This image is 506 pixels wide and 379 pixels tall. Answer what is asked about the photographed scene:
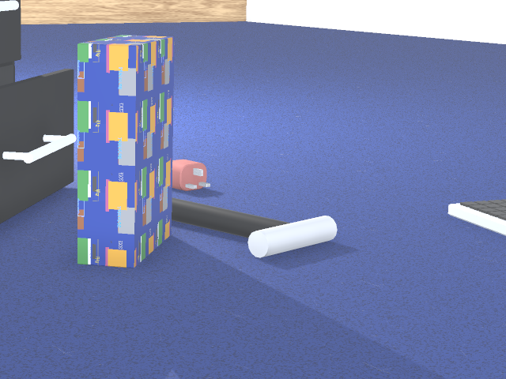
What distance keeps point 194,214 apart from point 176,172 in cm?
21.4

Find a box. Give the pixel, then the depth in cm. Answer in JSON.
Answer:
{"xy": [124, 148], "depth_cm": 110.7}

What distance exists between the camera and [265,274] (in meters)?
1.12

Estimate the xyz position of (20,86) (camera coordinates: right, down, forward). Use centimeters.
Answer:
(-25.3, -11.2, 130.3)

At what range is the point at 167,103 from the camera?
121.5 cm

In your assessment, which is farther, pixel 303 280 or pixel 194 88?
pixel 194 88

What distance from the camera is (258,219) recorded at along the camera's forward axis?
1243 millimetres

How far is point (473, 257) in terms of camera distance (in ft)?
3.97

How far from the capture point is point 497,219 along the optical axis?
1327 millimetres

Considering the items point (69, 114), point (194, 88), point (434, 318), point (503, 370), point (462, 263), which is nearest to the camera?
point (503, 370)

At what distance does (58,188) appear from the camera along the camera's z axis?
1.45m

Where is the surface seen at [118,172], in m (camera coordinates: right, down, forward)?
(-0.125, -0.016, 1.112)

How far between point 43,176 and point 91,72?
0.32m

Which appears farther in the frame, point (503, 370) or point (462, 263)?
point (462, 263)

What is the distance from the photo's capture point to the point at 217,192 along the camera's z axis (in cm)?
150.7

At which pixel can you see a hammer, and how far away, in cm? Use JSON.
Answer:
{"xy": [246, 224], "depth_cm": 124.7}

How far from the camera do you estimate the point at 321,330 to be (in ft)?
3.13

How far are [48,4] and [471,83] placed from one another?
8.246 ft

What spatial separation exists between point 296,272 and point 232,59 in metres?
2.43
